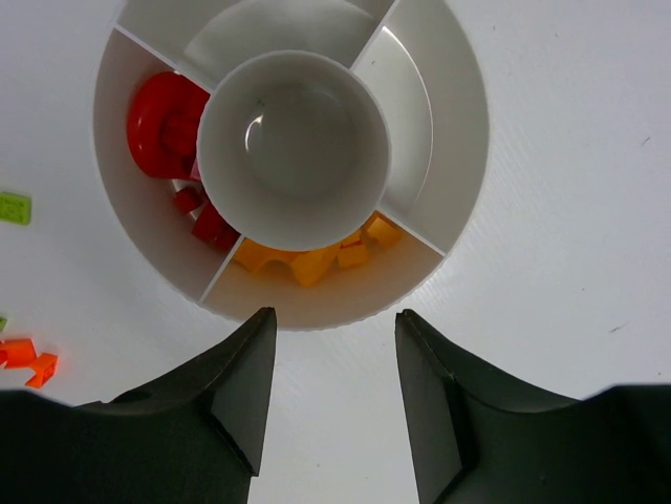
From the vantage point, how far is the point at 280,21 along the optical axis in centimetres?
21.2

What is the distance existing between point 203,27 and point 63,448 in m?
0.211

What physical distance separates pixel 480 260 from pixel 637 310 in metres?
0.131

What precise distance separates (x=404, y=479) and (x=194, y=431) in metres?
0.314

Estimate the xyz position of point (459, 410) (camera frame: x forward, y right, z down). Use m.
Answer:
(0.073, 0.021, 0.027)

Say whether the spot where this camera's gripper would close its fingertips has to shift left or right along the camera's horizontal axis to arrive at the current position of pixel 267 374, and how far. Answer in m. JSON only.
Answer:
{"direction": "left", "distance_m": 0.021}

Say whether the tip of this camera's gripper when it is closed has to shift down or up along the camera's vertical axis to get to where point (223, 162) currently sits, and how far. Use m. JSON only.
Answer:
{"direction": "up", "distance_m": 0.054}

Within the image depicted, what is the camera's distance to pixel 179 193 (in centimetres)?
20.4

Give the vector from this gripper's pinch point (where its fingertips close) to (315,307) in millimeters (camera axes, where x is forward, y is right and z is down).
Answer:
(38, -10, 1)

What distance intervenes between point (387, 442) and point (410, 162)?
0.704ft

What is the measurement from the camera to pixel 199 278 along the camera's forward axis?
178 millimetres

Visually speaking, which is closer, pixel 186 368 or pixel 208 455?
pixel 208 455

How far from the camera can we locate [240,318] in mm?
171

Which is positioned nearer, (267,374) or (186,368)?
(186,368)

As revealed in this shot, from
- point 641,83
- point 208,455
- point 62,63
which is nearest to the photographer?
point 208,455

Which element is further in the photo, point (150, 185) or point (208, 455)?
point (150, 185)

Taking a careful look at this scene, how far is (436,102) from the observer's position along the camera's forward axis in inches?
7.58

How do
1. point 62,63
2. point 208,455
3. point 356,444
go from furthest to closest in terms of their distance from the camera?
point 356,444 → point 62,63 → point 208,455

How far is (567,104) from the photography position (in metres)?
0.248

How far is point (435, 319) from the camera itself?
286 mm

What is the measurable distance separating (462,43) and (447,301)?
17.4 cm

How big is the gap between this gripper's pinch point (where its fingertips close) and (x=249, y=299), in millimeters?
51

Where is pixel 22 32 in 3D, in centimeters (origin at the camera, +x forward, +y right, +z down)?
(21.2, -16.6, -11.7)

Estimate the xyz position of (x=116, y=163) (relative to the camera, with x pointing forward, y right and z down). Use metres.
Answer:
(0.162, -0.090, -0.037)

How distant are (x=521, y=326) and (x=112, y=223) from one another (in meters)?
0.280

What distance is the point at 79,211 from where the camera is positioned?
0.243 meters

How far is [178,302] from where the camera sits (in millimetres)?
267
